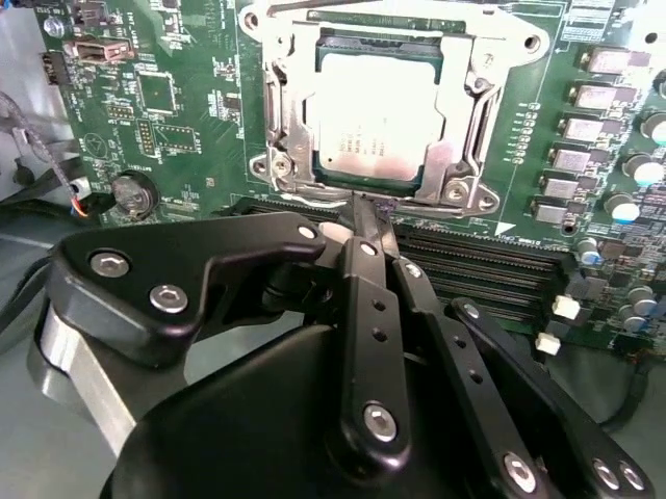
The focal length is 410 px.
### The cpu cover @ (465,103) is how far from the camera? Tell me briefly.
From the viewpoint of this photo, the cpu cover @ (465,103) is 5.4 in away.

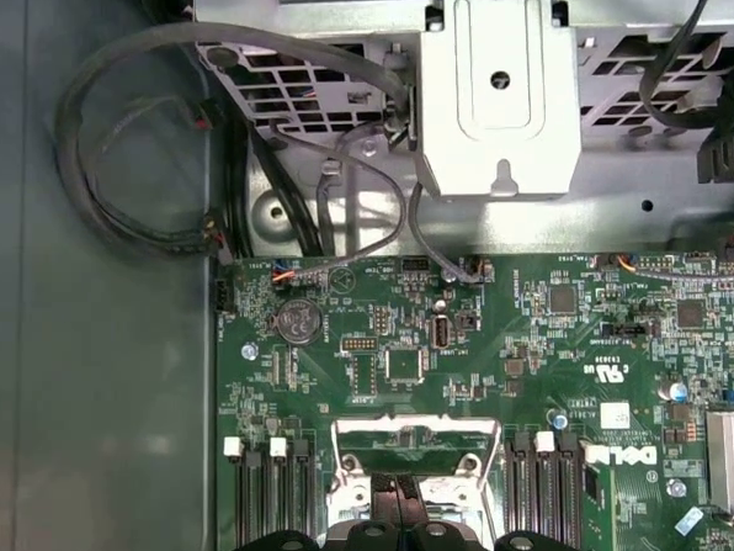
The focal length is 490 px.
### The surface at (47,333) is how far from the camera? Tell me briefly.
From the viewpoint of this photo, the surface at (47,333) is 4.7 in away.

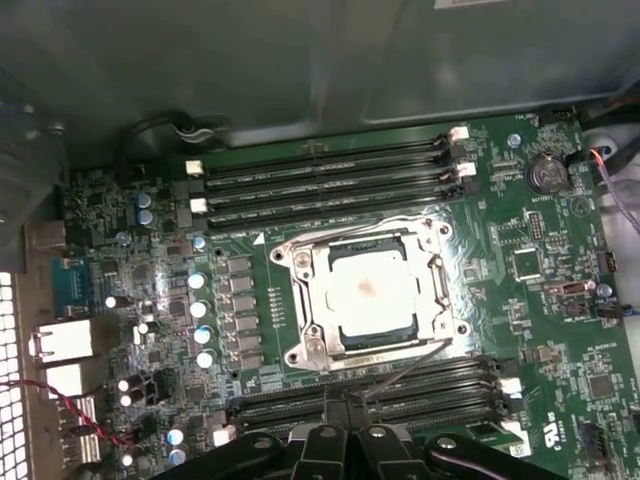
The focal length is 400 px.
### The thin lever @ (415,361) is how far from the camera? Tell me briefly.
From the viewpoint of this photo, the thin lever @ (415,361) is 8.5 in away.

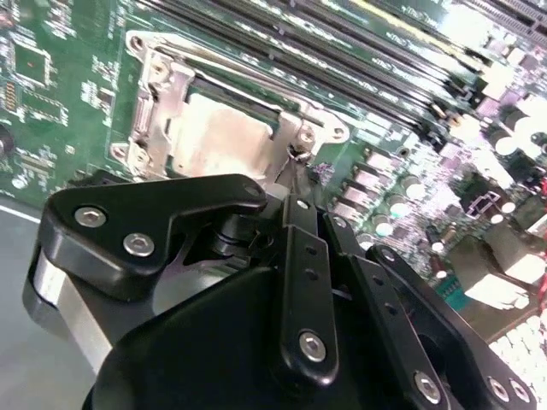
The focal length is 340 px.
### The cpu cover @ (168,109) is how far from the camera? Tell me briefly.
From the viewpoint of this photo, the cpu cover @ (168,109) is 5.9 in away.

